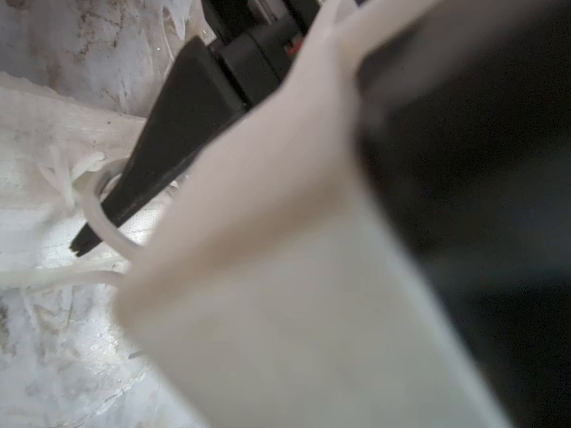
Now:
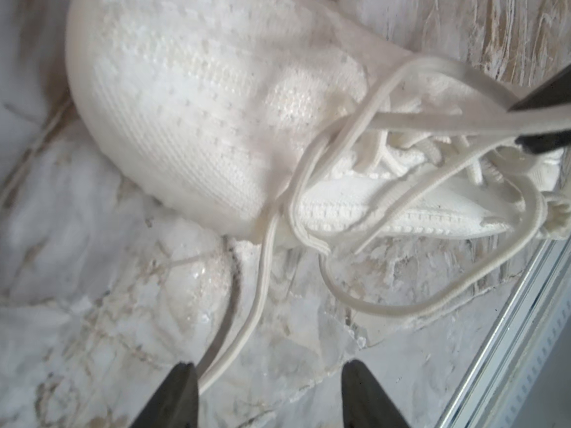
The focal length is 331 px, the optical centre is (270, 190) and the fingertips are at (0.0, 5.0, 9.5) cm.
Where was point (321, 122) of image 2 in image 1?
[30, 182]
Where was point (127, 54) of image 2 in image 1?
out of view
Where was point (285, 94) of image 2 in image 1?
out of view
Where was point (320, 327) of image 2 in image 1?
[115, 341]
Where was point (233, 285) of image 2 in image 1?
out of view
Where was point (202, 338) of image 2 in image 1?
out of view
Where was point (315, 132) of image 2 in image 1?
[24, 192]
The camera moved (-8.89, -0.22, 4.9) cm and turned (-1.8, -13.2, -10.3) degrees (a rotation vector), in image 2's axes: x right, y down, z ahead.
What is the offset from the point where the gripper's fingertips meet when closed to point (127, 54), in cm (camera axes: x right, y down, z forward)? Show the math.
Match in image 1: out of view, so can't triangulate
Estimated depth ≈ 8.4 cm
Right of the camera ≈ -3.6 cm
Down from the camera ≈ -3.2 cm
From the fingertips = (right, down, depth) − fingertips = (-3.6, -3.2, 8.4) − (0.0, 5.0, 9.5) = (-3.6, -8.2, -1.1) cm
If I closed now, would that point be between the fingertips? no
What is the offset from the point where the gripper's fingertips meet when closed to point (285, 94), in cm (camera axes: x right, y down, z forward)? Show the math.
Match in image 1: out of view, so can't triangulate
Estimated depth ≈ 10.7 cm
Right of the camera ≈ 0.5 cm
Down from the camera ≈ -2.9 cm
From the fingertips = (right, down, depth) − fingertips = (0.5, -2.9, 10.7) − (0.0, 5.0, 9.5) = (0.5, -7.9, 1.2) cm
If I closed now, would that point be between the fingertips? no
